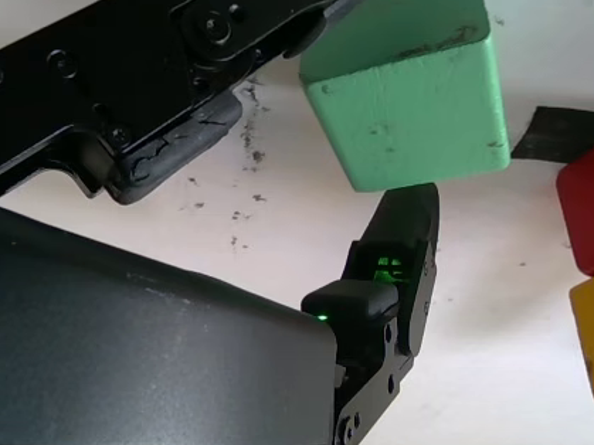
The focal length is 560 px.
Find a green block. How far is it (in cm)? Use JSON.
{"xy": [399, 80], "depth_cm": 13.6}
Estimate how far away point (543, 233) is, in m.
0.26
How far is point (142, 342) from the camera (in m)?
0.06
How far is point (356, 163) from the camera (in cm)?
16.1
